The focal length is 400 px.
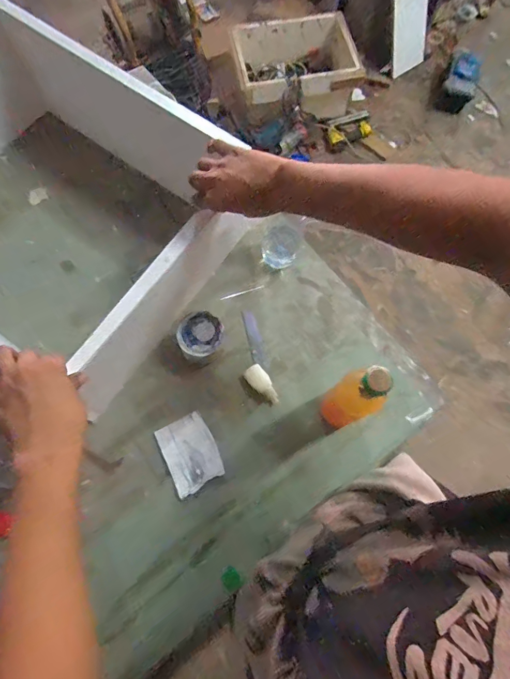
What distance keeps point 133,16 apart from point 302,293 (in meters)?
1.45

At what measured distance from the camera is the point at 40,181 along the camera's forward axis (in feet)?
2.40

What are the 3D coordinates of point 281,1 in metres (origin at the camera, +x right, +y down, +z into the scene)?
(0.150, -1.902, 2.224)

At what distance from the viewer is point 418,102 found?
1908 millimetres

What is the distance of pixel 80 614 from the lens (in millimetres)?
319

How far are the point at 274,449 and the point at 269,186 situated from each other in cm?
37.3

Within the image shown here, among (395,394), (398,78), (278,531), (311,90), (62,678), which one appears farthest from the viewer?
(398,78)

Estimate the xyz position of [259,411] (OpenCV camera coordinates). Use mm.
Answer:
(8, 111, 614)

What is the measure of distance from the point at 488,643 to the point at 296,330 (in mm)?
509

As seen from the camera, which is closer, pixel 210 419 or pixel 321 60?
pixel 210 419

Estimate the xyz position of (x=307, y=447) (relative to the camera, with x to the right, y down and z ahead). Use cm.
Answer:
(8.0, 16.6, 60.5)

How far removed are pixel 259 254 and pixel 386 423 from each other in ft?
1.17

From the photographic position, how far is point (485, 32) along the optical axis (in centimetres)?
209.5

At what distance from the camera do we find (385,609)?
27.7 cm

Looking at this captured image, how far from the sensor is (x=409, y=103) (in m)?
1.90

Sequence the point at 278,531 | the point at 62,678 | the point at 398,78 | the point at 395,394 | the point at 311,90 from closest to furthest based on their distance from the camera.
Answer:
the point at 62,678, the point at 278,531, the point at 395,394, the point at 311,90, the point at 398,78

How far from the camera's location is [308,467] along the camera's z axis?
59.7cm

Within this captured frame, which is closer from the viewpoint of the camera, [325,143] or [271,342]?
[271,342]

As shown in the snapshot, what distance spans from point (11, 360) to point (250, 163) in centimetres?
34.0

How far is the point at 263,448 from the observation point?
598mm

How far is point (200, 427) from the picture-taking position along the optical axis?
610 mm

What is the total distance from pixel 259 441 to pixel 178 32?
65.11 inches
